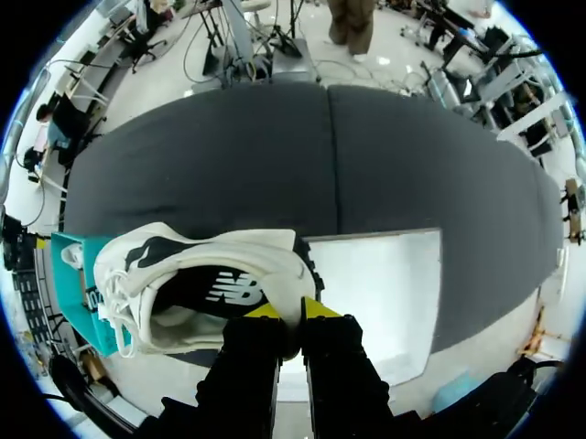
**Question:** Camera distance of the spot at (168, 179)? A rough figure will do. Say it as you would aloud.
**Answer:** Thirty-eight centimetres.

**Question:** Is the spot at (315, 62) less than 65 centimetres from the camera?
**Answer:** No.

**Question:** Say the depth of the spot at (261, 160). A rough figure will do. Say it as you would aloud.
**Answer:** Thirty-eight centimetres.

